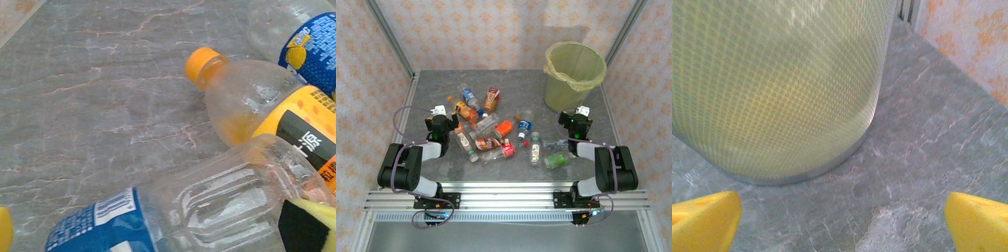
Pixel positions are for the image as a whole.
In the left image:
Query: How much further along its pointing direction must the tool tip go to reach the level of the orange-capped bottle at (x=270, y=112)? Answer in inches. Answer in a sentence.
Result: In the pointing direction, the distance still to close between the jaws and the orange-capped bottle at (x=270, y=112) is 2.8in.
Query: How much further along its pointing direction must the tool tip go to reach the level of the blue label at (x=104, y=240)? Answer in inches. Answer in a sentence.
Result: In the pointing direction, the distance still to close between the jaws and the blue label at (x=104, y=240) is 0.3in.
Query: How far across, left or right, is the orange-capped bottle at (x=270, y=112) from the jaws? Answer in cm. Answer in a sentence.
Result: Seen from the wrist camera, the orange-capped bottle at (x=270, y=112) is offset from the fingertips by 7.1cm to the right.
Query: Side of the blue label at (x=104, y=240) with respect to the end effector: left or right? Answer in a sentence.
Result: From the hand's current position, the blue label at (x=104, y=240) is to the left.
